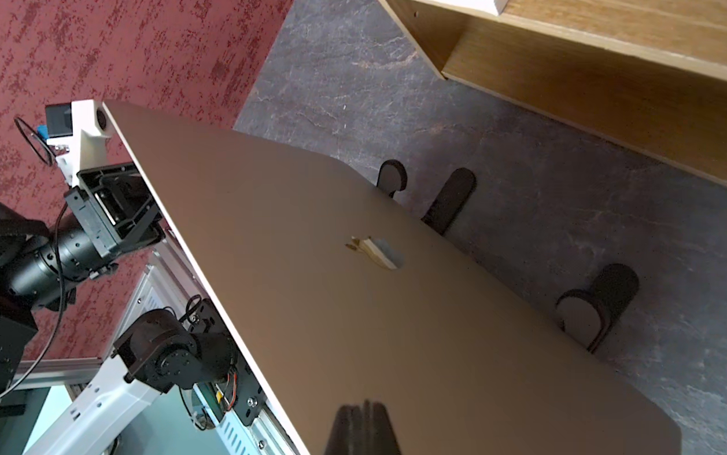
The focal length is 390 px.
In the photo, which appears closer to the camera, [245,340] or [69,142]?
[245,340]

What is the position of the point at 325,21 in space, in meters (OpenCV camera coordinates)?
(-0.063, -0.319, 0.625)

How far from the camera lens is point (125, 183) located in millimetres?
326

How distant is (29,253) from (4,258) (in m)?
0.02

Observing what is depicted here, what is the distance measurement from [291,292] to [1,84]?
0.63 meters

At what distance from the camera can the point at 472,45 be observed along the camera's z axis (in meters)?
0.44

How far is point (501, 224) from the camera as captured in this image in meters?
0.41

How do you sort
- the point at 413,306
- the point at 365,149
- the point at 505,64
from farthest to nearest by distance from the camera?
the point at 365,149 → the point at 505,64 → the point at 413,306

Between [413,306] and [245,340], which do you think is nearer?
[245,340]

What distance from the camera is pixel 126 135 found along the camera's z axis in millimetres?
189

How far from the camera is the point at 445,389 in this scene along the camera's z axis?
0.13 metres

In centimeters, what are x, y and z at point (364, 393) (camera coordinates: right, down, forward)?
(0.0, 4.3, 11.2)

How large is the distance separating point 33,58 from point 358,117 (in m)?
0.46

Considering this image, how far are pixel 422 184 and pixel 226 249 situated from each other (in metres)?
0.35

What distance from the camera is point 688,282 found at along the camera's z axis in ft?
1.05

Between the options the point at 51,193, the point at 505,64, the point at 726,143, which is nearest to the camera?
the point at 726,143

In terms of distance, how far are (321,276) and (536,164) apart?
1.060 ft

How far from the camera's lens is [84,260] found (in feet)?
1.16

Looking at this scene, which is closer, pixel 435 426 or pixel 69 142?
pixel 435 426

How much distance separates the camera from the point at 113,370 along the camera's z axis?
18.17 inches

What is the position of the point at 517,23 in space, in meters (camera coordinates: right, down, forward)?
(0.106, -0.132, 0.263)

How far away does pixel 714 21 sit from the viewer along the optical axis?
19.7 centimetres

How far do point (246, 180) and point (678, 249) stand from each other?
13.68 inches
